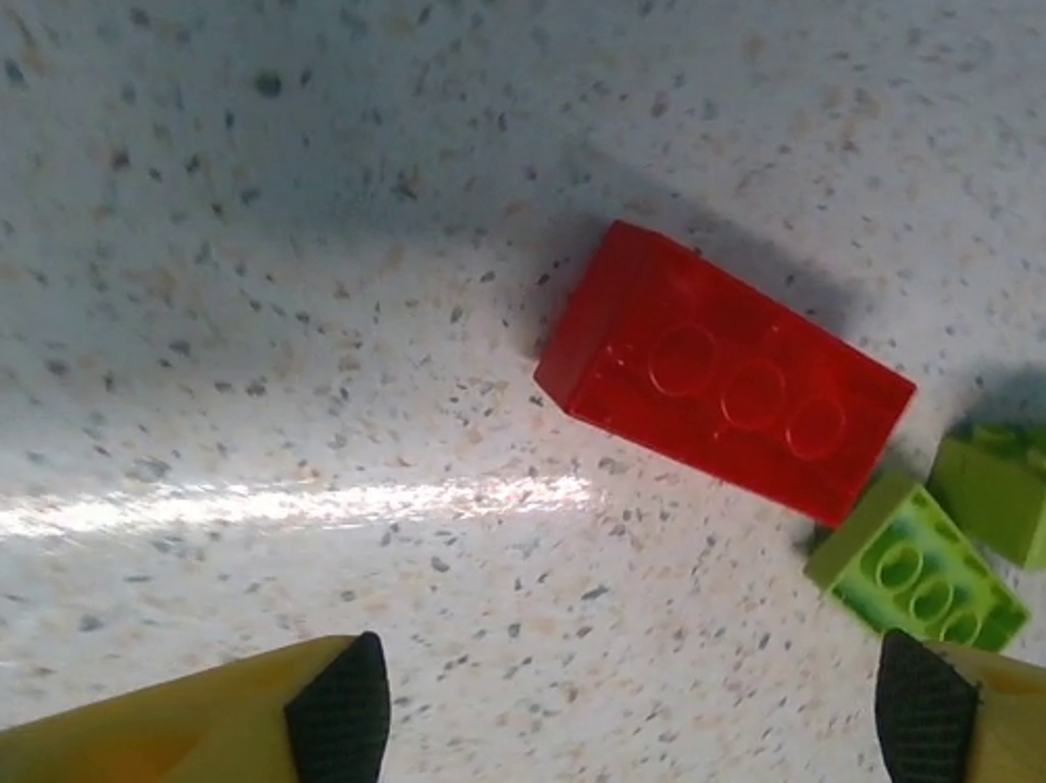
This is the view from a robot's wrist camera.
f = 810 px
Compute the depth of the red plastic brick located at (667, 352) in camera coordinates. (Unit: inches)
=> 5 inches
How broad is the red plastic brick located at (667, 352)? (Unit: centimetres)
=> 3 centimetres
